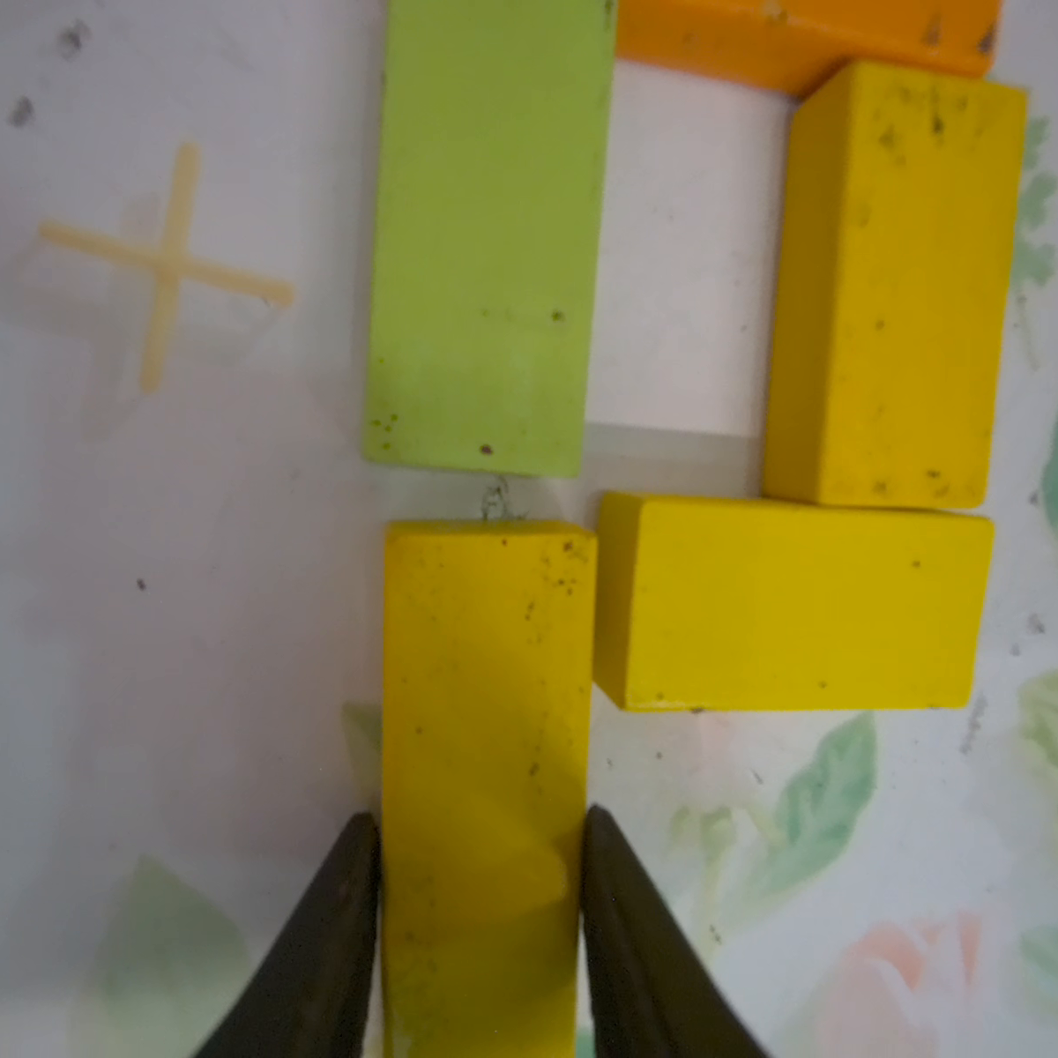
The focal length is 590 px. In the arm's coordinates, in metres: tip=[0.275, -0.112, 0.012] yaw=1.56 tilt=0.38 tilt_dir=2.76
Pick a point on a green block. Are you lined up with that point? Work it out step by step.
Green block: pixel (495, 122)
Where the gripper would land: (486, 848)
Error right in the picture ≈ 0.001 m
Error up in the picture ≈ 0.099 m
Picture right, in the arm's axes = (cos(yaw), sin(yaw)) = (cos(1.56), sin(1.56)) = (0.011, 1.000)
Picture up, in the arm's axes = (-sin(yaw), cos(yaw)) = (-1.000, 0.011)
Move = error right × picture right + error up × picture up = 0.001 × (0.011, 1.000) + 0.099 × (-1.000, 0.011) = (-0.099, 0.002) m
New position = tip + move = (0.275, -0.112) + (-0.099, 0.002) = (0.176, -0.110) m
Length of the move = √((-0.099)² + 0.002²) = 0.099 m
Lined up (within 0.02 m)? 0.099 ≥ 0.02, so no
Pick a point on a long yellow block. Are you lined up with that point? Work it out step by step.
Long yellow block: pixel (764, 604)
Where the gripper would land: (486, 848)
Error right in the picture ≈ 0.042 m
Error up in the picture ≈ 0.038 m
Picture right, in the arm's axes = (cos(yaw), sin(yaw)) = (cos(1.56), sin(1.56)) = (0.011, 1.000)
Picture up, in the arm's axes = (-sin(yaw), cos(yaw)) = (-1.000, 0.011)
Move = error right × picture right + error up × picture up = 0.042 × (0.011, 1.000) + 0.038 × (-1.000, 0.011) = (-0.038, 0.042) m
New position = tip + move = (0.275, -0.112) + (-0.038, 0.042) = (0.237, -0.070) m
Length of the move = √((-0.038)² + 0.042²) = 0.057 m
Lined up (within 0.02 m)? 0.057 ≥ 0.02, so no
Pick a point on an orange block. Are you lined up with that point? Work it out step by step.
Orange block: pixel (777, 46)
Where the gripper would land: (486, 848)
Error right in the picture ≈ 0.043 m
Error up in the picture ≈ 0.113 m
Picture right, in the arm's axes = (cos(yaw), sin(yaw)) = (cos(1.56), sin(1.56)) = (0.011, 1.000)
Picture up, in the arm's axes = (-sin(yaw), cos(yaw)) = (-1.000, 0.011)
Move = error right × picture right + error up × picture up = 0.043 × (0.011, 1.000) + 0.113 × (-1.000, 0.011) = (-0.113, 0.044) m
New position = tip + move = (0.275, -0.112) + (-0.113, 0.044) = (0.162, -0.068) m
Length of the move = √((-0.113)² + 0.044²) = 0.121 m
Lined up (within 0.02 m)? 0.121 ≥ 0.02, so no
